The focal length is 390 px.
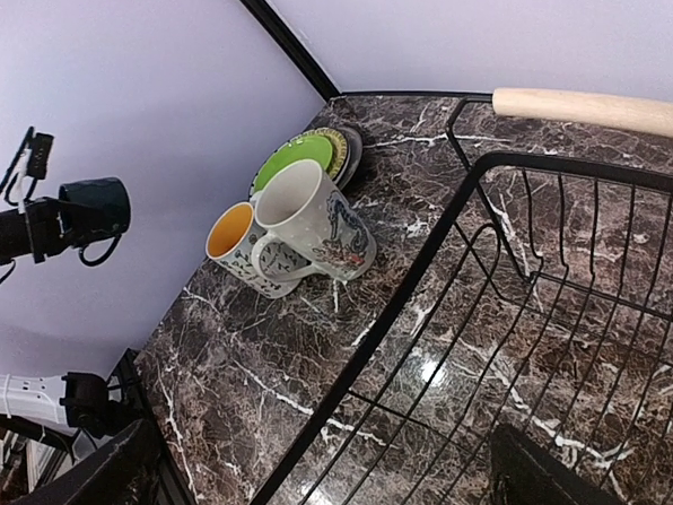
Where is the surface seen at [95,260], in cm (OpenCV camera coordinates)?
(-44.0, 1.4, 61.3)

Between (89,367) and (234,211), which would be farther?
(89,367)

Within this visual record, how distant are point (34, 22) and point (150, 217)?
437 millimetres

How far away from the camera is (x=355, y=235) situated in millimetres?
441

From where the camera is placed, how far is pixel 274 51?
0.738 metres

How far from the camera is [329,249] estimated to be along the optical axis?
427 millimetres

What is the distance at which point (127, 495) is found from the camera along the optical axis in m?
0.074

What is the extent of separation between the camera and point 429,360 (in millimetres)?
365

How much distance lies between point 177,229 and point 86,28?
0.430m

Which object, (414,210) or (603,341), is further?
(414,210)

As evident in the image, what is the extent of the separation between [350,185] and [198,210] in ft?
1.100

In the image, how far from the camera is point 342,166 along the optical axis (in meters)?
0.574

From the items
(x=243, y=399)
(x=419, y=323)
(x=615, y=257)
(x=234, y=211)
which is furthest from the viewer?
(x=234, y=211)

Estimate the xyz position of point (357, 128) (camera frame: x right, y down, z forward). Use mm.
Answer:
(38, -222, 670)

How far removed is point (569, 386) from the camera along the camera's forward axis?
27.4 cm

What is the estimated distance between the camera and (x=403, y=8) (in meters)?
0.498

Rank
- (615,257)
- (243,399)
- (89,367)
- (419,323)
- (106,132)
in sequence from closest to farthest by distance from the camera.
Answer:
(615,257), (419,323), (243,399), (106,132), (89,367)

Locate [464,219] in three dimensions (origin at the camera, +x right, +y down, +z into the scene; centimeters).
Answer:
(14.9, -3.8, 43.3)

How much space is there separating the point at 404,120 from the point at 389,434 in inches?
18.63

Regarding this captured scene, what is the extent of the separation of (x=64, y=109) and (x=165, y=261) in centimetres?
35.7

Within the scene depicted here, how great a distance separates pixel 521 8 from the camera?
375mm

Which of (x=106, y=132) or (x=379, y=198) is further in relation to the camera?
(x=106, y=132)

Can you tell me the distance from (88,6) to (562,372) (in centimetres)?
84.8
